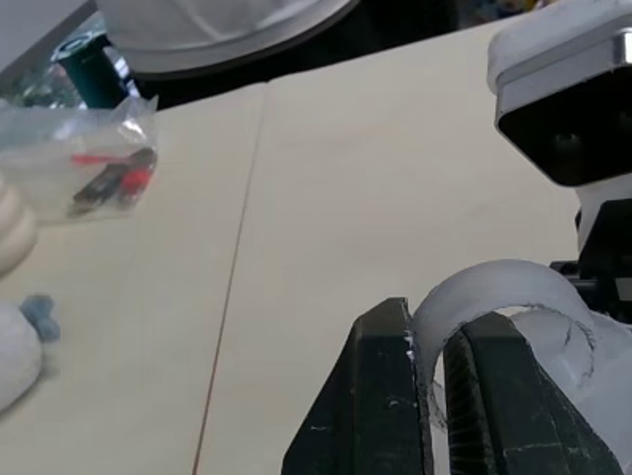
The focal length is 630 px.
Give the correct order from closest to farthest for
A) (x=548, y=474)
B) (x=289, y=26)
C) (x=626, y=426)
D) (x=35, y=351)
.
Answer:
(x=548, y=474), (x=626, y=426), (x=35, y=351), (x=289, y=26)

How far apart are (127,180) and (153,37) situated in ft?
1.133

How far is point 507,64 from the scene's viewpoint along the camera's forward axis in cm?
15.2

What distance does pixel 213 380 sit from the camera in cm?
39.6

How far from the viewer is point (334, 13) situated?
2.925 ft

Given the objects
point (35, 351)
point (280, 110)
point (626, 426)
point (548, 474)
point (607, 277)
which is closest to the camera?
point (548, 474)

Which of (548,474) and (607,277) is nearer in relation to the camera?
(548,474)

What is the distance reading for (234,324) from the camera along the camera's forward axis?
42.9 centimetres

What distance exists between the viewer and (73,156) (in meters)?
0.647

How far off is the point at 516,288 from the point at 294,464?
4.0 cm

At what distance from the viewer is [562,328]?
0.093 m

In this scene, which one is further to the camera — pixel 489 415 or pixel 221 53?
pixel 221 53

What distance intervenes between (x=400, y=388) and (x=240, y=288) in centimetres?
39.2

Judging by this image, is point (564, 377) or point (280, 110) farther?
point (280, 110)

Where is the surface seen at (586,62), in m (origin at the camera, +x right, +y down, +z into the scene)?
(0.060, -0.039, 0.137)

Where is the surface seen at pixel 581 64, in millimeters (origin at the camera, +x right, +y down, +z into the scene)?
(59, -39, 138)

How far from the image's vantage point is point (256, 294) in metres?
0.446

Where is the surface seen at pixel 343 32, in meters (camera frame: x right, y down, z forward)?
(0.042, -0.290, 0.911)

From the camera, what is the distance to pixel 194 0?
33.48 inches

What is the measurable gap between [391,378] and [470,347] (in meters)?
0.013

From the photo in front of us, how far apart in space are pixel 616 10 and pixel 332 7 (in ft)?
2.635

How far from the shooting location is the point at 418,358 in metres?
0.079

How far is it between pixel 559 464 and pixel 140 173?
1.976 feet
